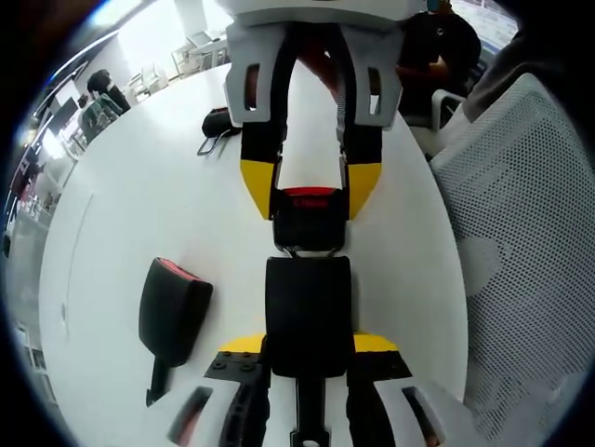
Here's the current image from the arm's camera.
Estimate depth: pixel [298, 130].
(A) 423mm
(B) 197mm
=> (B) 197mm
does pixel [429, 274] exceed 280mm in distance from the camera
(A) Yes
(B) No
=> (B) No
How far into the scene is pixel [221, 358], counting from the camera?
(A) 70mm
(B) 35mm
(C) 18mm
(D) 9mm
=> (A) 70mm
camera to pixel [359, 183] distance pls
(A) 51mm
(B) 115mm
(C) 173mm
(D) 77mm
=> (B) 115mm
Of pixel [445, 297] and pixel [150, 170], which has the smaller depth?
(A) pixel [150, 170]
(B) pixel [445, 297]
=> (B) pixel [445, 297]
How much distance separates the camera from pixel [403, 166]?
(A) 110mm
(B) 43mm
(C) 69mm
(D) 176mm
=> (D) 176mm
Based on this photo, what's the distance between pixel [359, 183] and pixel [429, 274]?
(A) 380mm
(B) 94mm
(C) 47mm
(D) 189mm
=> (B) 94mm
